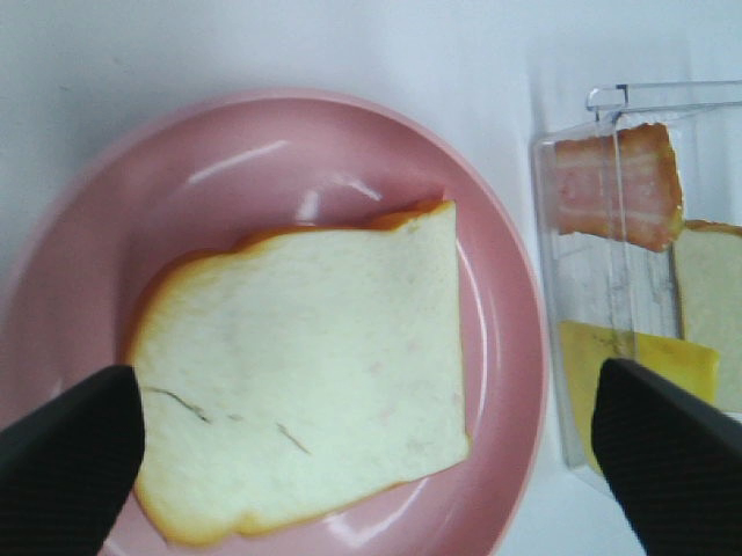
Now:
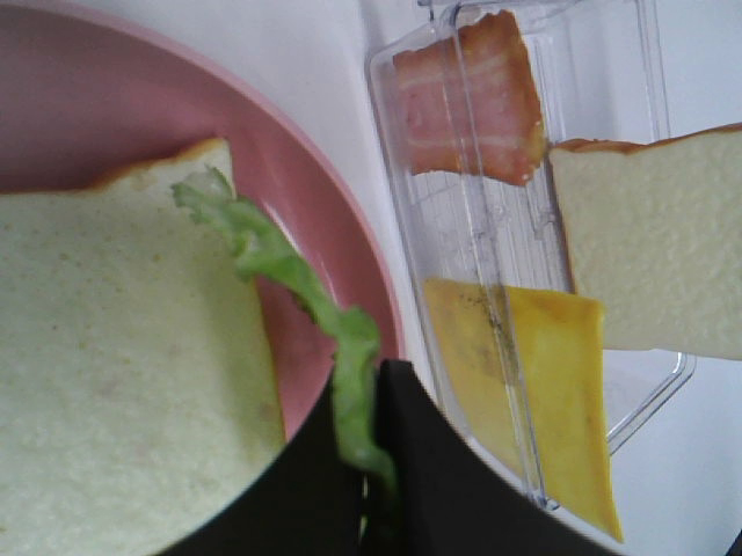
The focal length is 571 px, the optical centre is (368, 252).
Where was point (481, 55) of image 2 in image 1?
[635, 151]
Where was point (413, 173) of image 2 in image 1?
[560, 233]
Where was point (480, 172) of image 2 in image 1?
[623, 238]
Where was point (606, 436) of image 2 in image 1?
hidden
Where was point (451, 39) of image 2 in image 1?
[611, 137]
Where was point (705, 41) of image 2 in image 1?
out of view
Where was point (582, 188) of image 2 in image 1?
[699, 262]
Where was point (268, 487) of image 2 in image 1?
on the gripper
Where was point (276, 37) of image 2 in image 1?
[470, 124]
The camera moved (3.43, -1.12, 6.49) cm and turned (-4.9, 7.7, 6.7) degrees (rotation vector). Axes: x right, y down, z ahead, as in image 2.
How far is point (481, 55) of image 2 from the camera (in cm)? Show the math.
Match in image 1: (635, 151)
Lens distortion: small
Corrected for the turn = (635, 151) rotated by (4.9, -7.7, -6.7) degrees = (535, 81)
Shift in x = 535 - 481 = 54 px
Pixels from centre = 535 - 368 = 167 px
Depth = (focal length * move right - pixels from centre * move ahead) / shift = (571 * 3.43 - 167 * 6.49) / 54 = (1958.53 - 1083.83) / 54 = 874.7 / 54 = 16.2 cm
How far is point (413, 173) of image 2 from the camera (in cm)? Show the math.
Match in image 1: (560, 233)
Lens distortion: small
Corrected for the turn = (560, 233) rotated by (4.9, -7.7, -6.7) degrees = (473, 168)
Shift in x = 473 - 413 = 60 px
Pixels from centre = 473 - 368 = 105 px
Depth = (focal length * move right - pixels from centre * move ahead) / shift = (571 * 3.43 - 105 * 6.49) / 60 = (1958.53 - 681.45) / 60 = 1277.08 / 60 = 21.3 cm
